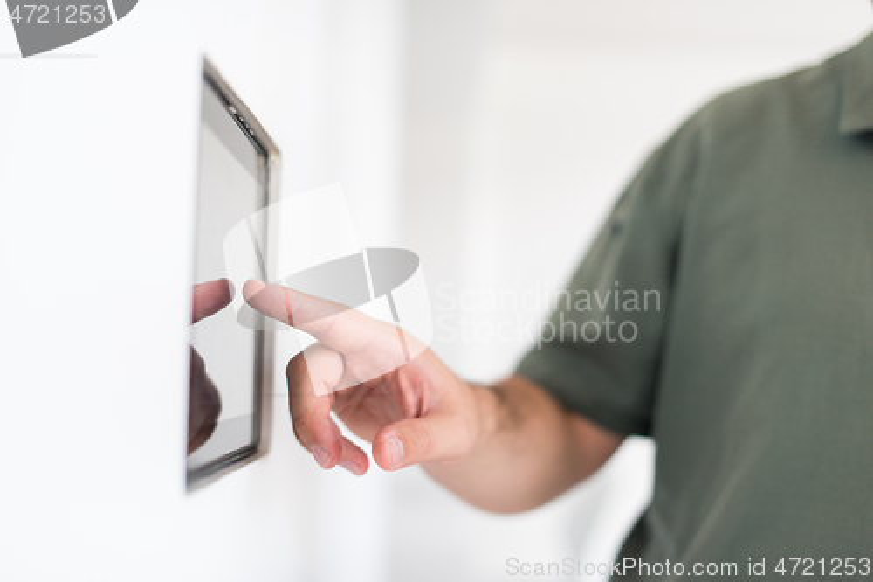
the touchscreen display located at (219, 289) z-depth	0.452 meters
